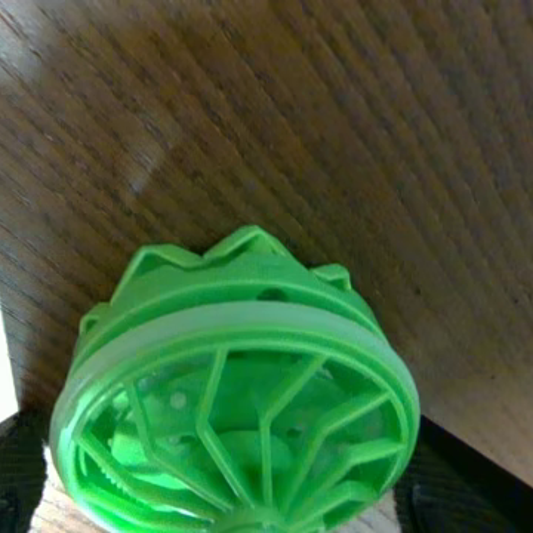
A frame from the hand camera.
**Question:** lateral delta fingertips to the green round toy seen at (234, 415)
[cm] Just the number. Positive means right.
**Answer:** +0.4

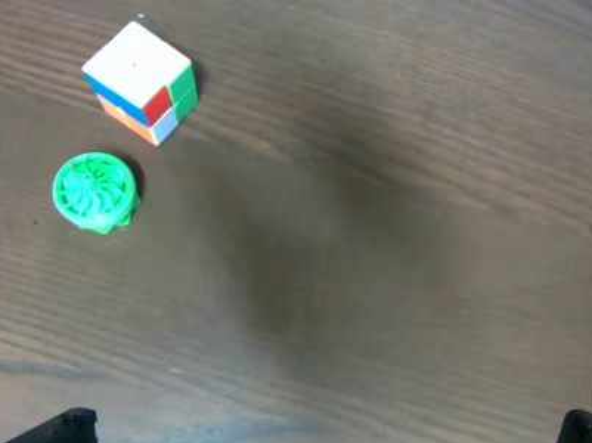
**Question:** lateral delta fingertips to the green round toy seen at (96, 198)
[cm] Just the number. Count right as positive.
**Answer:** -14.7

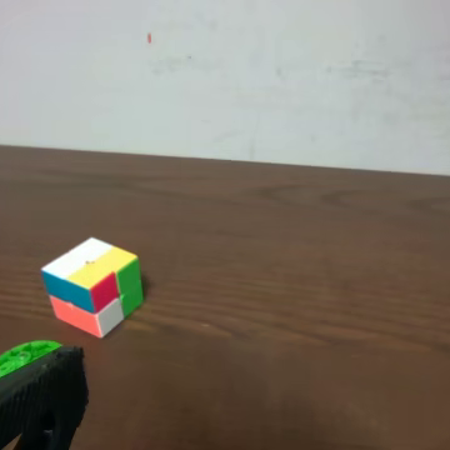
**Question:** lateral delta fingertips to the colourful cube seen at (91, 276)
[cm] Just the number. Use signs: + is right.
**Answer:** -13.1

